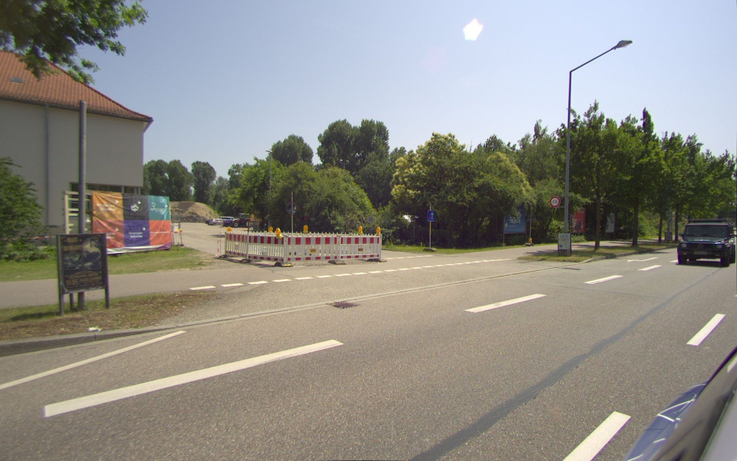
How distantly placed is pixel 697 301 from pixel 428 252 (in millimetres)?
13375

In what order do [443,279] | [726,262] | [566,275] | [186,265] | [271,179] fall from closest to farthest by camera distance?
[443,279] → [566,275] → [186,265] → [726,262] → [271,179]

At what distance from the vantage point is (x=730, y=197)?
55.9 meters

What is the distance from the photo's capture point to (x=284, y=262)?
13.6 meters

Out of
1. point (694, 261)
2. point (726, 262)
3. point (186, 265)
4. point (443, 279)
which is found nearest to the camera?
point (443, 279)

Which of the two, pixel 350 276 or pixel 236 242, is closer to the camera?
pixel 350 276

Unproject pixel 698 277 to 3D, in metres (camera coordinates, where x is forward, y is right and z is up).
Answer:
(11.93, 10.49, -1.56)

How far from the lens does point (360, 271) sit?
40.4ft

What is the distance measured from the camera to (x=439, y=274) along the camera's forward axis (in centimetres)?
1180

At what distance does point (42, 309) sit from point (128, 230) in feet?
37.7

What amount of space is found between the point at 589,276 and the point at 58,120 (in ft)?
97.1

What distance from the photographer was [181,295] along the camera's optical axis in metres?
7.71

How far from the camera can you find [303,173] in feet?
108

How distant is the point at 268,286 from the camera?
9101 mm

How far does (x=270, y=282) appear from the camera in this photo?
9720mm

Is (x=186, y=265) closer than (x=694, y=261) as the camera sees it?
Yes

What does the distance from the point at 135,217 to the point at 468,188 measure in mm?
20490

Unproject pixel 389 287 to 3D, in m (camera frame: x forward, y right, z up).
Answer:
(9.41, 0.63, -1.46)

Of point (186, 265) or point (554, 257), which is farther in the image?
point (554, 257)

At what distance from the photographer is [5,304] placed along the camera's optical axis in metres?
6.87

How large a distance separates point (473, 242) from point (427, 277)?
2042cm

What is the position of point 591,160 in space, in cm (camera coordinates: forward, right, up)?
(2325, 1390, 386)

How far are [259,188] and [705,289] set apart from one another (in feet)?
122
